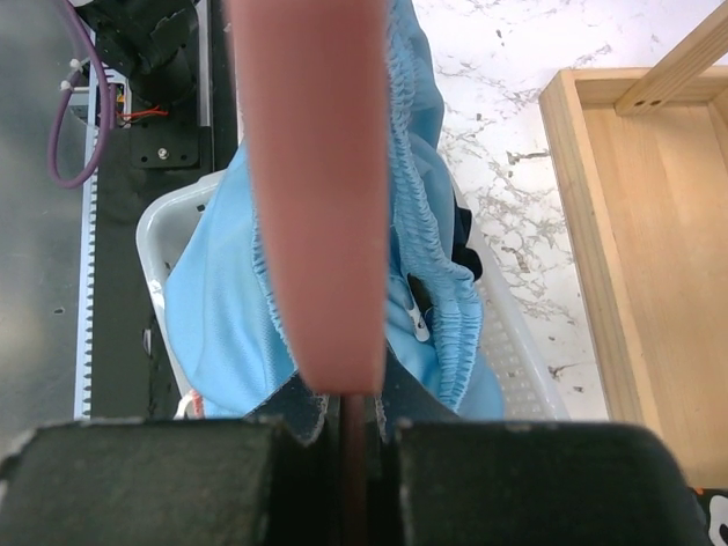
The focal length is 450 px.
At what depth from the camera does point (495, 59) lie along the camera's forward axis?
0.559 metres

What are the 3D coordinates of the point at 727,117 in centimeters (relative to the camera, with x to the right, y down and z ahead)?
(44.0, -18.8, 54.5)

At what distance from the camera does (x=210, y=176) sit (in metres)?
0.375

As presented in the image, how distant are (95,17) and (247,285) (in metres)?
0.261

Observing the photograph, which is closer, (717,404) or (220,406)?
(220,406)

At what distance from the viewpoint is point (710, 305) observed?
49.9 centimetres

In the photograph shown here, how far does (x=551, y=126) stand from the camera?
52.6cm

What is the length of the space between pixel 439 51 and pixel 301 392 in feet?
1.834

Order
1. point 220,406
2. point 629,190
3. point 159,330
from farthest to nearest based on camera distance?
point 629,190, point 159,330, point 220,406

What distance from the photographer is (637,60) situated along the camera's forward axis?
58.2cm

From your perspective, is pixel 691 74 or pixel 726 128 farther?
pixel 726 128

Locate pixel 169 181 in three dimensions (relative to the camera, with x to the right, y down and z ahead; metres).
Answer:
(-0.204, -0.097, 0.471)

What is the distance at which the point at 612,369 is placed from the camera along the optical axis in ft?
1.477

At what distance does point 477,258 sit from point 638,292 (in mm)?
243

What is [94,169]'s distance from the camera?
45.4 centimetres

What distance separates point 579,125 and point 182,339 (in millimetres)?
449

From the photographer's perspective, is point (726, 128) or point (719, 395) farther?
point (726, 128)

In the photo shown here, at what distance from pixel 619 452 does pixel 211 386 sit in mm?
275

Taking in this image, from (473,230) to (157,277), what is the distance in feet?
0.848

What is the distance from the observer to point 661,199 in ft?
1.727

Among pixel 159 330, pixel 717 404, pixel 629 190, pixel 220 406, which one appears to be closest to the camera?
pixel 220 406

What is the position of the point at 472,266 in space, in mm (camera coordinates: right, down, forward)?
(89, -5, 369)

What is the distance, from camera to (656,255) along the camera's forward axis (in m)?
0.508
